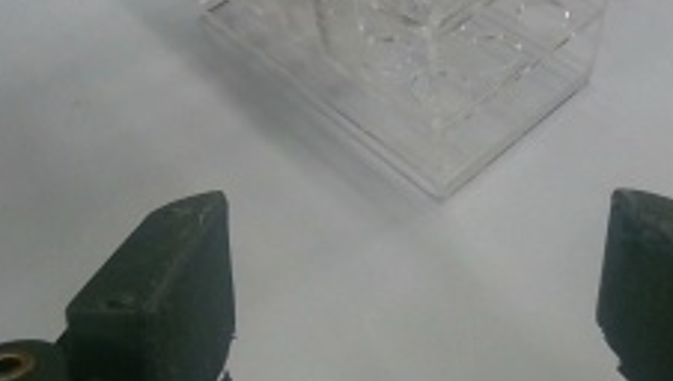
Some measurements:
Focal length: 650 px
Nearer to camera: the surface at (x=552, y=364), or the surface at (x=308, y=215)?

surface at (x=552, y=364)

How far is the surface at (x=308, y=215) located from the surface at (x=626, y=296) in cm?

14.3

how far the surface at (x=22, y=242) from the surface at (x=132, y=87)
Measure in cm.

8.0

